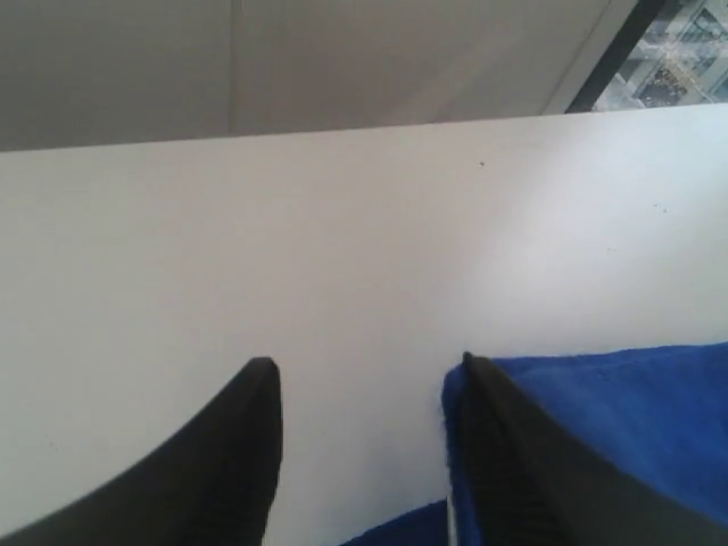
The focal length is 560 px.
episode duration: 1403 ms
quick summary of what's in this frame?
A blue cloth lies on a plain white surface below the gripper, with a grey panel behind.
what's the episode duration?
1403 ms
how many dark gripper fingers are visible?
Two
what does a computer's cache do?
It keeps frequently used data close at hand so it can be accessed faster.
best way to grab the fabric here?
Pinch a raised fold or edge and lift it slowly.
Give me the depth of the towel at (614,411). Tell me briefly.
About 27.8 cm from the camera.
